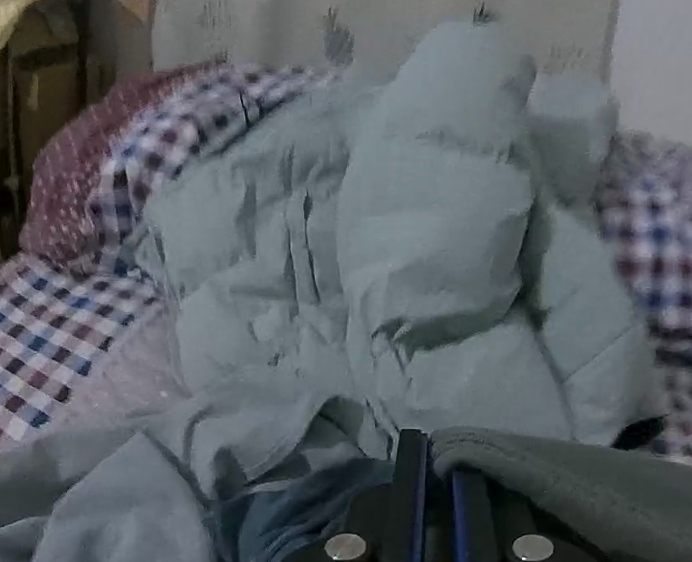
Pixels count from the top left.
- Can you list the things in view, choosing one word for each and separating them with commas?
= jacket, pillow, bedding, gripper, wall
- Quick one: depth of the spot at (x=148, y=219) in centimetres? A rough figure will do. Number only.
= 71
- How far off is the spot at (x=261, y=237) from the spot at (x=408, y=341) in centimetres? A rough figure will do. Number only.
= 25
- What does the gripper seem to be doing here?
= It seems to be handling clothes on a bed, perhaps to pick up or tidy them.
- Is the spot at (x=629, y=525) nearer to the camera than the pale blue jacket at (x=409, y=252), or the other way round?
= spot at (x=629, y=525)
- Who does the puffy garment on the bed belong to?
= I can't tell from the photo who owns it.
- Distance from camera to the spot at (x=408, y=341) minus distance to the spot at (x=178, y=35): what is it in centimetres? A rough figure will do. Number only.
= -69
